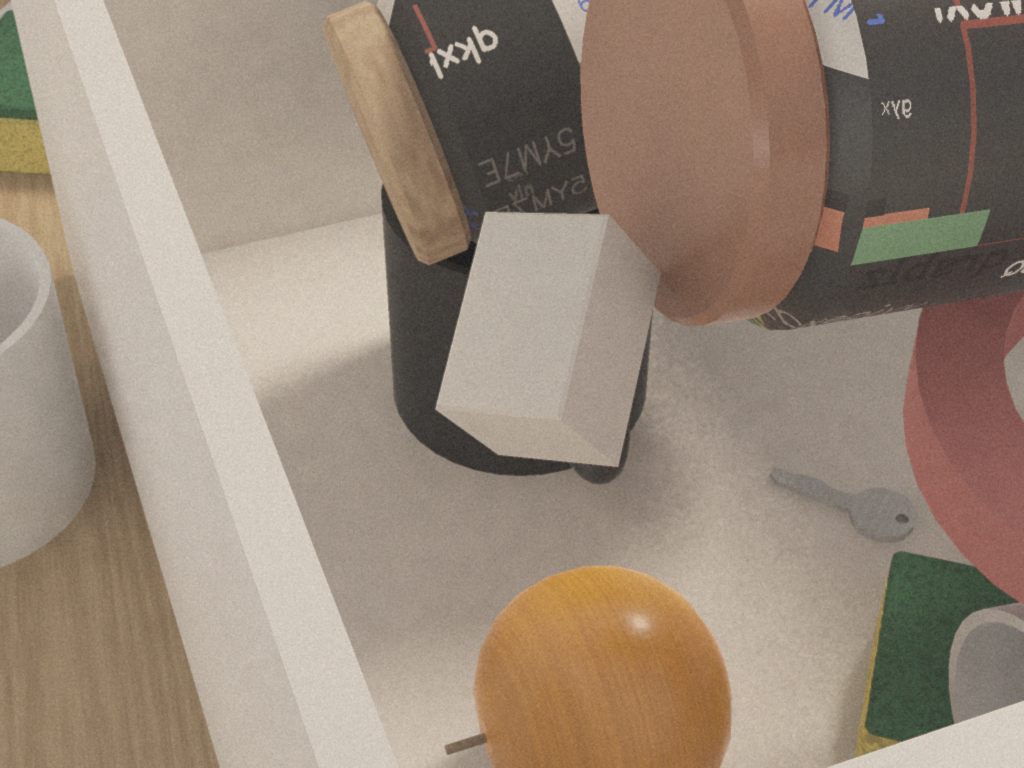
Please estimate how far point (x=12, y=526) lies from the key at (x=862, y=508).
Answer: 250 mm
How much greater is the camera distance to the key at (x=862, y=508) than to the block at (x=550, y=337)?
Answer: 203 mm
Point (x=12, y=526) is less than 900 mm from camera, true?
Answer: Yes
